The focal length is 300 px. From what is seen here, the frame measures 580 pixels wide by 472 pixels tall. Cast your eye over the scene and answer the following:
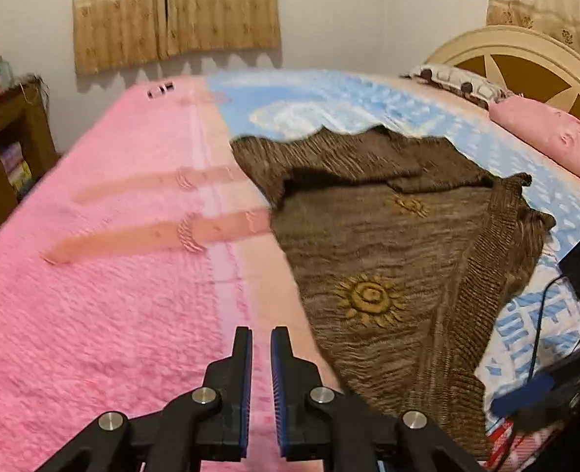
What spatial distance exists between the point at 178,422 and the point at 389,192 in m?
0.34

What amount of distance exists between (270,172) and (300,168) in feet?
0.12

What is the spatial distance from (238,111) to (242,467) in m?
0.64

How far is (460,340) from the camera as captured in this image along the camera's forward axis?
185 mm

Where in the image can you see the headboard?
[549, 62]

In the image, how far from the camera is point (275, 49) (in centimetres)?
198.2

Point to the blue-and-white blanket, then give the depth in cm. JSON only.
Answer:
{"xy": [353, 102], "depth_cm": 76.2}

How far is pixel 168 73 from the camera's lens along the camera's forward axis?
183.2 centimetres

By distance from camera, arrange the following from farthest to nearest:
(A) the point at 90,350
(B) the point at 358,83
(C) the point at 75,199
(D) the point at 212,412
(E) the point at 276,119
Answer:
(B) the point at 358,83
(E) the point at 276,119
(C) the point at 75,199
(A) the point at 90,350
(D) the point at 212,412

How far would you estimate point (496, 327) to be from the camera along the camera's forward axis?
211mm

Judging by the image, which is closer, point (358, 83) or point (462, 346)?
point (462, 346)

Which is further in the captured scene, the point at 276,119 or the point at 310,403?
the point at 276,119

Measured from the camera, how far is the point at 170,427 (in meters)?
0.06

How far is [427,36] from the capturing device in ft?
5.38

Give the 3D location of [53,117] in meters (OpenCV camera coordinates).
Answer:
(-1.749, -0.951, 1.628)

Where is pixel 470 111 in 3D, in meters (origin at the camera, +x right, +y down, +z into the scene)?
(0.713, -0.490, 0.948)

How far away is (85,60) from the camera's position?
4.836 ft

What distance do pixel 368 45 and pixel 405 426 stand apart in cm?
271.2

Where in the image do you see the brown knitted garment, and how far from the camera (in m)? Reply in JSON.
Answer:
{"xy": [392, 264], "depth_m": 0.248}

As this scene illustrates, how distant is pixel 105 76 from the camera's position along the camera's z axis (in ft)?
5.41

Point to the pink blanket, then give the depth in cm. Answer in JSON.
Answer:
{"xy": [83, 313], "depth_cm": 17.8}
